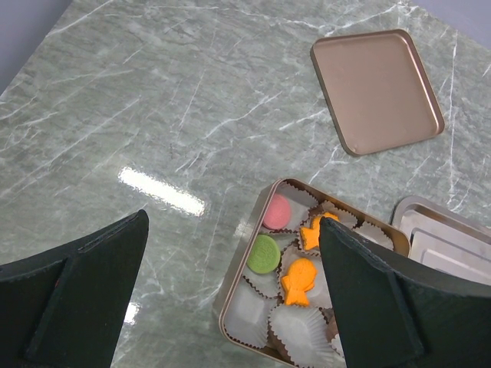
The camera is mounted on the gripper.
If the gripper pulled the brown tin lid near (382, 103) sideways toward itself, which way would the brown tin lid slide, left or right, from the camera's view?
Left
Fill the blank with right or left so the sentence is incorrect for the camera view: 'The gripper is not to the ___ of the brown tin lid.'
Left
If a scanner read this picture from top to bottom, which of the brown tin lid or the green cookie would get scanned first?
The brown tin lid
